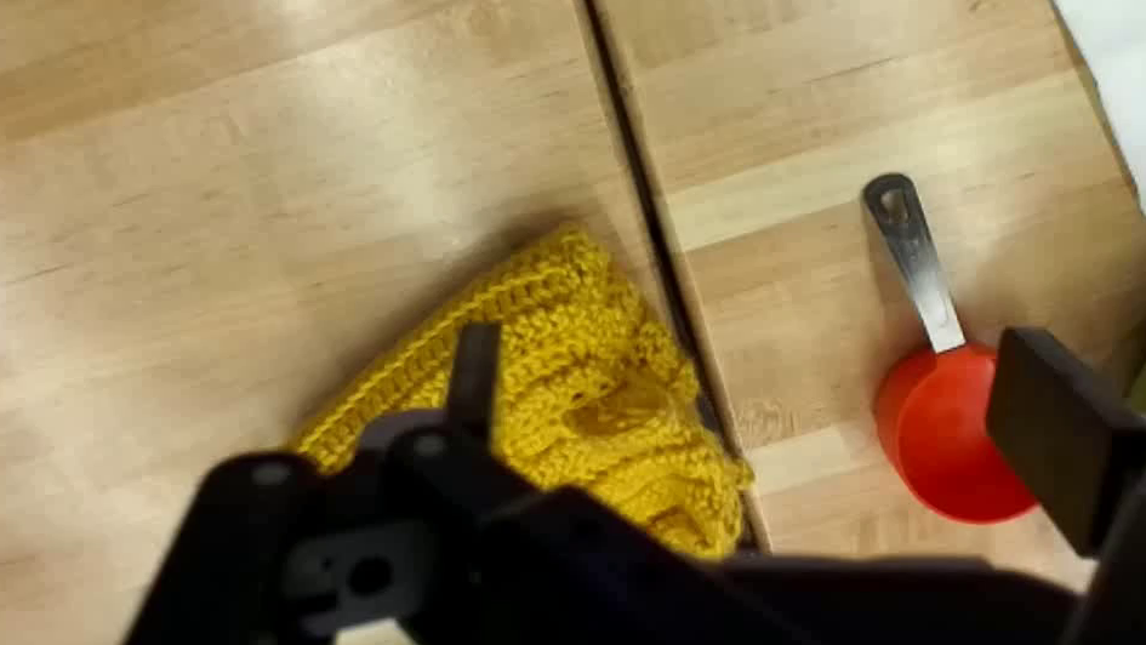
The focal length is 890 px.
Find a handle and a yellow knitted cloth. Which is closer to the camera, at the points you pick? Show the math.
Handle: pixel (893, 203), depth ≈ 37.0 cm
Yellow knitted cloth: pixel (596, 431), depth ≈ 33.4 cm
Depths: 33.4 < 37.0
Closer: yellow knitted cloth
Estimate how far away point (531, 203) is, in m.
0.364
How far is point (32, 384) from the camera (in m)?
0.386
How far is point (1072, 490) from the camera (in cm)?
13.4
